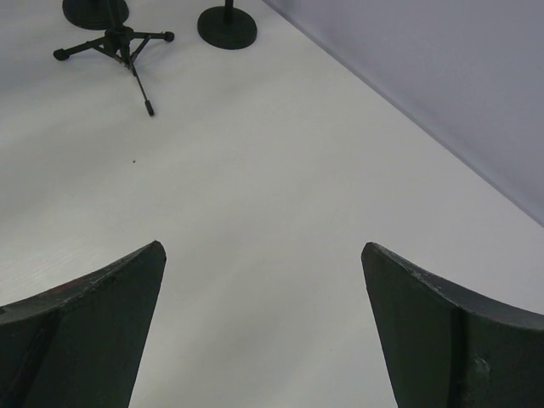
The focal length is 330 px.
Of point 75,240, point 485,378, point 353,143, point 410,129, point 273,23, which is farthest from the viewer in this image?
point 273,23

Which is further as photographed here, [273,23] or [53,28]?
[273,23]

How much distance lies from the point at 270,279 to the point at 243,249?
5.1 cm

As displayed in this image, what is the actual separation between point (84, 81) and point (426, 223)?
0.57 m

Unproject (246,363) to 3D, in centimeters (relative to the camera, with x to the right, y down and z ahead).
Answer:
(-2.7, 17.1, 36.3)

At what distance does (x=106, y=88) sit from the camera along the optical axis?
52.2 centimetres

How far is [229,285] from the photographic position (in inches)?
15.85

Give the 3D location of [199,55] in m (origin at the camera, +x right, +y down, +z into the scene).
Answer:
(-0.130, -0.272, 0.595)

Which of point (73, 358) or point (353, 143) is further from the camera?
point (353, 143)

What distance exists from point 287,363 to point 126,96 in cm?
45.3

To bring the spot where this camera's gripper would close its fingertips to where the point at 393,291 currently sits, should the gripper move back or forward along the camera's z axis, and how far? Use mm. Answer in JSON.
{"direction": "back", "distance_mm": 32}

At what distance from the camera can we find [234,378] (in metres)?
0.35

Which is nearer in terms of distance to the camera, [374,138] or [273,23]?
[374,138]

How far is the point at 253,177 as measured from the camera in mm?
486

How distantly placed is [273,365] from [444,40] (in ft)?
1.79

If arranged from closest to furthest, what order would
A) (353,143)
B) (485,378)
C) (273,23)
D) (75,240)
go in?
(485,378), (75,240), (353,143), (273,23)

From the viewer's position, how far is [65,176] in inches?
17.21

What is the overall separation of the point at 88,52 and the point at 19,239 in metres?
0.34

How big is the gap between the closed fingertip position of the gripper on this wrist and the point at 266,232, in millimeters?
297

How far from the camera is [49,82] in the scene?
0.51 m

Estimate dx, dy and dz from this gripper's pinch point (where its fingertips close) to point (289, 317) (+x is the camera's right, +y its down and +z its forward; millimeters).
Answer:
(24, 111, 246)

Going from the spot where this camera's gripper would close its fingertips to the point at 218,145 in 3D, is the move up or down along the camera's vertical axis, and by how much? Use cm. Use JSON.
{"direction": "up", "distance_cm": 11.2}

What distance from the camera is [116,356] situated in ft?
0.34

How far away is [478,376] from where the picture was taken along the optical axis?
0.228 feet

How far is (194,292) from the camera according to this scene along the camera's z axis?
1.283 ft

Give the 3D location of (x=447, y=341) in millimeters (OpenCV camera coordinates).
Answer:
(43, 33, 81)

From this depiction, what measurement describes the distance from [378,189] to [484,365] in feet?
1.52
